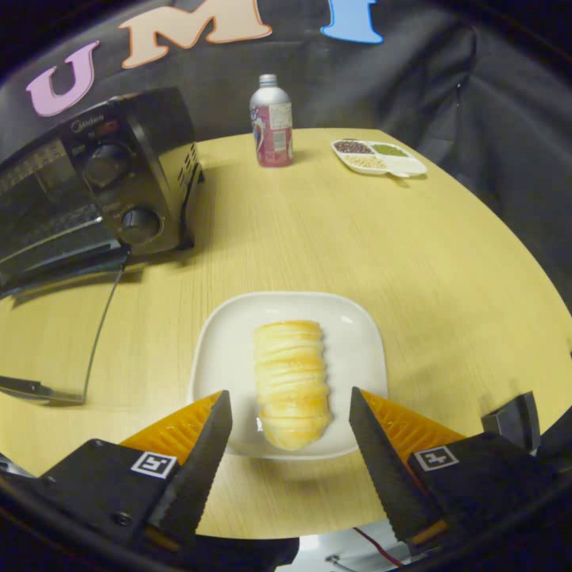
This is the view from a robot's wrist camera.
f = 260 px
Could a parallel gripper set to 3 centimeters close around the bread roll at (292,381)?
no
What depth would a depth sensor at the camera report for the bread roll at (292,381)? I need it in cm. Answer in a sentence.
The bread roll at (292,381) has a depth from the camera of 16 centimeters.
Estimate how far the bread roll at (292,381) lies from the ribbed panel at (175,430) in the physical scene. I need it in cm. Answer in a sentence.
Going straight from the ribbed panel at (175,430) to the bread roll at (292,381) covers 9 centimeters.
